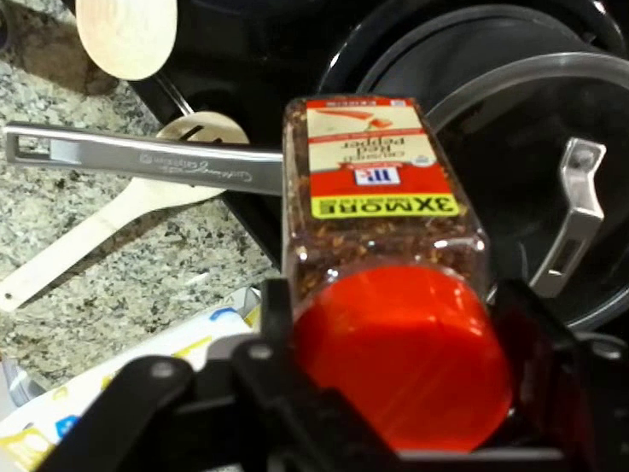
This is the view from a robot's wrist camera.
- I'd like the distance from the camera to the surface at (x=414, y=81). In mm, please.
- Estimated at 353 millimeters.
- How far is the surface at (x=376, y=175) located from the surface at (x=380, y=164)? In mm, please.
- Around 7 millimeters.
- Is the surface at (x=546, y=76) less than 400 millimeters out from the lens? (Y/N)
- Y.
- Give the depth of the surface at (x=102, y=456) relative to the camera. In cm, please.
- The depth is 9.1 centimeters.
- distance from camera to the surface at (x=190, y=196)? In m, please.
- Its depth is about 0.441 meters.
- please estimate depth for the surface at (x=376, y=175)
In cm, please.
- I'd say 17.9 centimeters.
